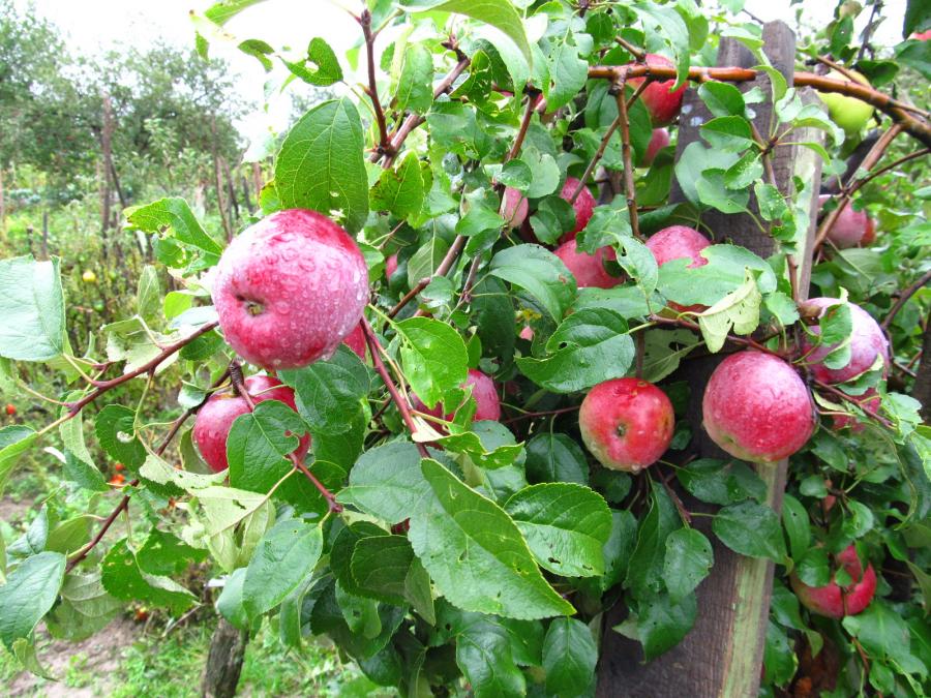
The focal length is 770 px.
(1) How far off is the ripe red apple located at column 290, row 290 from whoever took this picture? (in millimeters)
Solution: 355 millimeters or so.
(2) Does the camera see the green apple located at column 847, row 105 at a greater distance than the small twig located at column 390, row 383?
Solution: Yes
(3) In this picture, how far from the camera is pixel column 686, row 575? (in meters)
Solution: Its depth is about 0.54 meters.
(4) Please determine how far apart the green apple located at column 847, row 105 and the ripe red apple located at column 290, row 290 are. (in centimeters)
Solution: My estimate is 60 centimeters.
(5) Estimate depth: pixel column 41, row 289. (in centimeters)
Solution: Around 44 centimeters.
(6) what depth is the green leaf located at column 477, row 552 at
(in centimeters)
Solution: The depth is 35 centimeters.
